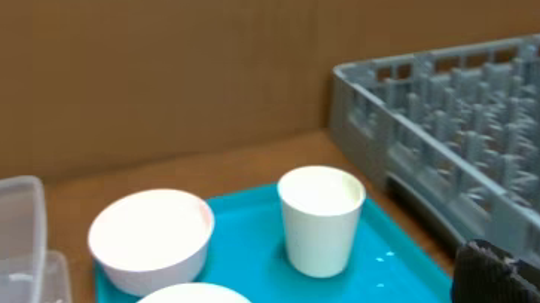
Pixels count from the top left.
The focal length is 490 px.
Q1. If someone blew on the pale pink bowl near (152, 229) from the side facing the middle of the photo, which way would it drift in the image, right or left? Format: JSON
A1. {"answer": "left"}

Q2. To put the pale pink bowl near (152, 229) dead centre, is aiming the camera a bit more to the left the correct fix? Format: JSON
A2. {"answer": "yes"}

